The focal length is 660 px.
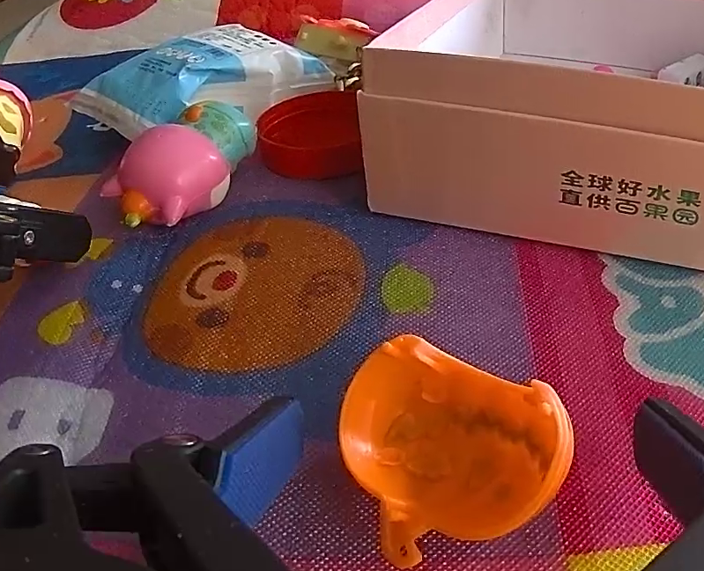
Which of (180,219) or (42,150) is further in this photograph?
(42,150)

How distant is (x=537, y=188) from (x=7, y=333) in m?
0.205

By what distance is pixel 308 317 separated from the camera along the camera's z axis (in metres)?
0.218

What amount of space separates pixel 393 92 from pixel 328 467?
5.05 inches

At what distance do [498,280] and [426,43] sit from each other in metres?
0.113

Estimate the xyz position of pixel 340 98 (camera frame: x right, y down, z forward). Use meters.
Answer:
(-0.007, -0.093, 0.320)

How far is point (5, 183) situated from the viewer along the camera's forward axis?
1.050ft

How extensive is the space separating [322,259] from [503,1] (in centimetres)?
22.8

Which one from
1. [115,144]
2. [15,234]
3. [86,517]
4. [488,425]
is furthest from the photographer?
[115,144]

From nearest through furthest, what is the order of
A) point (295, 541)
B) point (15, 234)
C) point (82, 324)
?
point (295, 541) < point (15, 234) < point (82, 324)

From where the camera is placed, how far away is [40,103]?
0.421m

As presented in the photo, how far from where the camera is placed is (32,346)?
0.723 ft

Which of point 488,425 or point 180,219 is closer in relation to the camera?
point 488,425

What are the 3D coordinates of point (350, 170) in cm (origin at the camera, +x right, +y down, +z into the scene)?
(-0.1, -5.0, 28.6)

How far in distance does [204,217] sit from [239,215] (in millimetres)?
16

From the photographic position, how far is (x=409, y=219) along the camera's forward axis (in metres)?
0.254

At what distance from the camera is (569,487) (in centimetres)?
15.5

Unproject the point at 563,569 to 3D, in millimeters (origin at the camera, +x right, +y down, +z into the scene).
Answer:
(47, 68, 138)

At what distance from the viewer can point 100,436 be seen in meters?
0.187

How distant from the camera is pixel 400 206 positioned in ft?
0.823

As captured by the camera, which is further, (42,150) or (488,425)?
(42,150)

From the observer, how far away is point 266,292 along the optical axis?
9.08 inches

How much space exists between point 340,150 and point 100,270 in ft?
0.371
